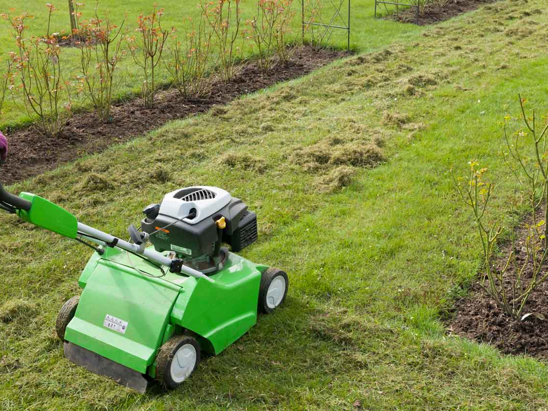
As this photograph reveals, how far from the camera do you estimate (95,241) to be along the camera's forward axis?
134 inches

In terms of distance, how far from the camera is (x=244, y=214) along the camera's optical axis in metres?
3.80

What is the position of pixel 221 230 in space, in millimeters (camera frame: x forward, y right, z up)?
(3636, -304, -143)

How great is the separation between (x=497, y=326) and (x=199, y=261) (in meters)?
1.87

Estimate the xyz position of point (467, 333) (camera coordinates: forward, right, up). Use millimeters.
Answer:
(3783, 1195, -792)

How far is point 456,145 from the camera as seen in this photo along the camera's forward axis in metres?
6.40

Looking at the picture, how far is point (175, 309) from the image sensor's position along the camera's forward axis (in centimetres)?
328

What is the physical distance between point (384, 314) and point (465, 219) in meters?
1.48

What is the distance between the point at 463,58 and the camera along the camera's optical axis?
30.5 ft

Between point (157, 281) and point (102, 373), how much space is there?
0.58m

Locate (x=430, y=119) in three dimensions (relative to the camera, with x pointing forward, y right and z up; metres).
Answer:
(7.11, 1.81, 0.99)

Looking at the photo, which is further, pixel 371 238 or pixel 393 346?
pixel 371 238

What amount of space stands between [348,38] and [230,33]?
217 centimetres

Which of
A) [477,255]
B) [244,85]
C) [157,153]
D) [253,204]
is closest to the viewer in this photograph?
[477,255]

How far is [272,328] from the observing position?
12.6 feet

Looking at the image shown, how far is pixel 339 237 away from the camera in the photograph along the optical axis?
4838mm

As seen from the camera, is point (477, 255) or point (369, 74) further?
point (369, 74)

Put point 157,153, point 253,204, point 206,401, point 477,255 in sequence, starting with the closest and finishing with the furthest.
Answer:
point 206,401 < point 477,255 < point 253,204 < point 157,153

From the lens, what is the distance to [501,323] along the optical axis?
12.6 feet

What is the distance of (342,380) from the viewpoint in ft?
11.2

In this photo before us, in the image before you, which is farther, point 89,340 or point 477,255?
point 477,255

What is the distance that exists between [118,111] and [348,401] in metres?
5.33

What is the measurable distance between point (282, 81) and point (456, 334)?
5665 mm
